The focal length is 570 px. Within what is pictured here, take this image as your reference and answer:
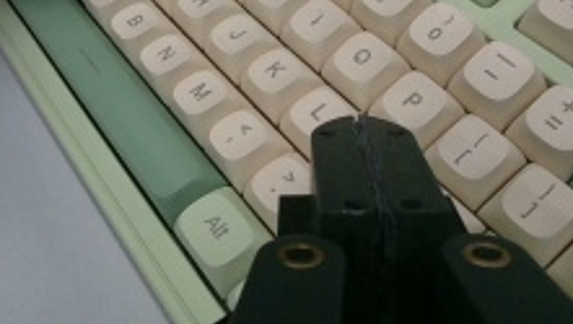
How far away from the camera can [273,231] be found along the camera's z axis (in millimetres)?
134

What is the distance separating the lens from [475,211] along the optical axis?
0.416 ft

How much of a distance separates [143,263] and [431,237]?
0.087 meters

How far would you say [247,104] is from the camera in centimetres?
15.2

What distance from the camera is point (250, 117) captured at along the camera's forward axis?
0.480 feet

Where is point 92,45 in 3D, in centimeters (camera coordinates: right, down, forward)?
(-5.9, -3.6, 17.1)

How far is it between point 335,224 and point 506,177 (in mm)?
67

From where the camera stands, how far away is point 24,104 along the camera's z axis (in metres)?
0.203

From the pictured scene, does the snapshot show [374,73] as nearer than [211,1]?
Yes

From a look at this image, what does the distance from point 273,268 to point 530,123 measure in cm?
8.4

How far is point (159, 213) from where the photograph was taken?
0.479 feet

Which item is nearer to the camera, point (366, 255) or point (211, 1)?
point (366, 255)

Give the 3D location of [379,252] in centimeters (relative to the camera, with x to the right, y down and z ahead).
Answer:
(1.2, 1.2, 7.5)

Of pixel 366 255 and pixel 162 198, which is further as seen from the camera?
pixel 162 198

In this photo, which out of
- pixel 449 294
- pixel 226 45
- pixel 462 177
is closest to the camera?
pixel 449 294

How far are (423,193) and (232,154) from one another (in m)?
0.072

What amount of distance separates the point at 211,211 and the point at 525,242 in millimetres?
71

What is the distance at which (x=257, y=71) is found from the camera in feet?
0.499

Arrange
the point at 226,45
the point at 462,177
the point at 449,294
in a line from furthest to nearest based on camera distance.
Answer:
the point at 226,45
the point at 462,177
the point at 449,294

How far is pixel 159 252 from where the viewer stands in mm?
139

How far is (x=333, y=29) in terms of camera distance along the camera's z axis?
15.3cm

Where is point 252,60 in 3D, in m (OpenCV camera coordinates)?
(-0.009, -0.028, 0.157)

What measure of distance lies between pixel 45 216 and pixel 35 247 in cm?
1.0
